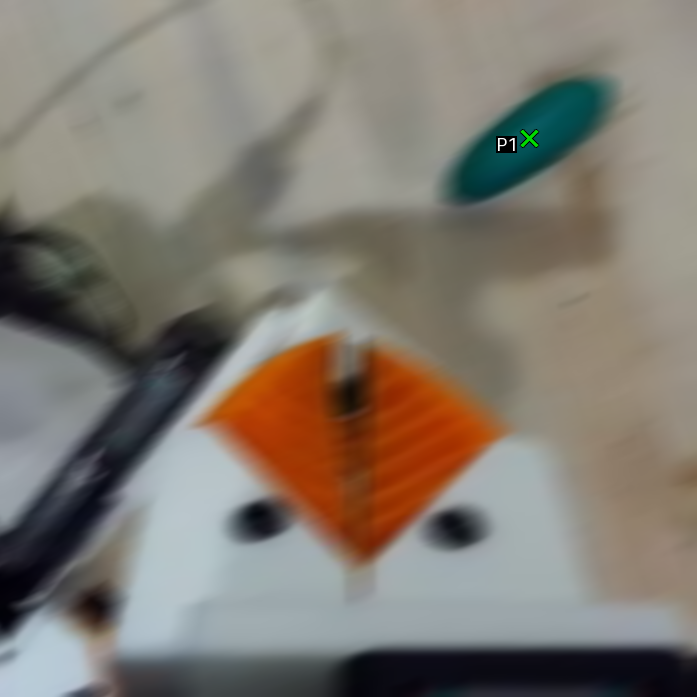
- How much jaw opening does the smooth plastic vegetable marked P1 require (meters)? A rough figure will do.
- approximately 0.03 m
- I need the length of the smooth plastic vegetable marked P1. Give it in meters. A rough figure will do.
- approximately 0.09 m
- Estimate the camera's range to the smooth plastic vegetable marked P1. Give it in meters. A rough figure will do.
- approximately 0.34 m
